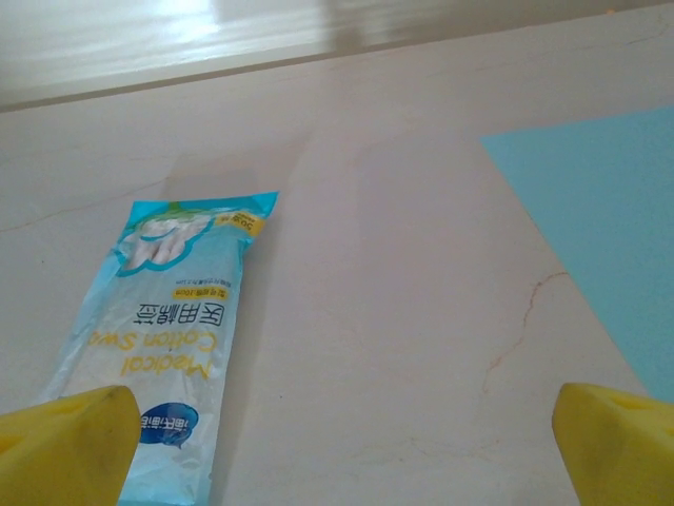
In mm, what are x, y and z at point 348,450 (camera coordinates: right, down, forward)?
(4, 74, 155)

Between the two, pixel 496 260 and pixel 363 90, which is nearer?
pixel 496 260

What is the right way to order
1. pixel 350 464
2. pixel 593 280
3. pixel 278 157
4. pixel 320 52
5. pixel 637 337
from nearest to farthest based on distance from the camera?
pixel 350 464
pixel 637 337
pixel 593 280
pixel 278 157
pixel 320 52

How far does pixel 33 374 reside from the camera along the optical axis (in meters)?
0.191

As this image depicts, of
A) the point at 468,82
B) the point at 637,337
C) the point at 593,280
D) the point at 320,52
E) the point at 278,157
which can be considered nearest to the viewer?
the point at 637,337

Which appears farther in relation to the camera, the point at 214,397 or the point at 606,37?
the point at 606,37

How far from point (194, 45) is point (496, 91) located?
10.90 inches

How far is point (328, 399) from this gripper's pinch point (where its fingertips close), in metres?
0.080

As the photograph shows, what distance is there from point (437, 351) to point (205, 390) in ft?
0.324

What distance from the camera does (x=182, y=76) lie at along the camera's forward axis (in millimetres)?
405

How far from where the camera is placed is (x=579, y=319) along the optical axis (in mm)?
182

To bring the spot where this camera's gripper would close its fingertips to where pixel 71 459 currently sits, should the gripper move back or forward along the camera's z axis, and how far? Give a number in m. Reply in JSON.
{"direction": "back", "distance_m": 0.021}

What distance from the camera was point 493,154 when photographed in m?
0.268

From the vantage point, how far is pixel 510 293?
195mm

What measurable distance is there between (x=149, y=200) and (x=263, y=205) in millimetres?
93

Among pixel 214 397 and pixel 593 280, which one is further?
pixel 593 280

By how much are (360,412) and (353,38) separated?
1.184ft

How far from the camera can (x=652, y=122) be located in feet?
0.897

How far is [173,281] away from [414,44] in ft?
1.127

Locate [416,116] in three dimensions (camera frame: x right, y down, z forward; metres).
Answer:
(0.059, -0.101, 0.308)

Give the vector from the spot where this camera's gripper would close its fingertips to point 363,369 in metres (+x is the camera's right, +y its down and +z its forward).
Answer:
(0.010, 0.015, 0.083)

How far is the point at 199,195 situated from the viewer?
0.271m

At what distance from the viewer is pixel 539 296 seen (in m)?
0.192

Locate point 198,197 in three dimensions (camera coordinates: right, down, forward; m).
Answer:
(-0.091, -0.036, 0.270)

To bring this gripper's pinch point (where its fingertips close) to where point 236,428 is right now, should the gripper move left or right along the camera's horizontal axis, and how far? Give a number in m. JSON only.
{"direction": "left", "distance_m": 0.042}

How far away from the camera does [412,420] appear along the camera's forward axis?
0.160m

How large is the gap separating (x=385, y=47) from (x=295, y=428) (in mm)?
376
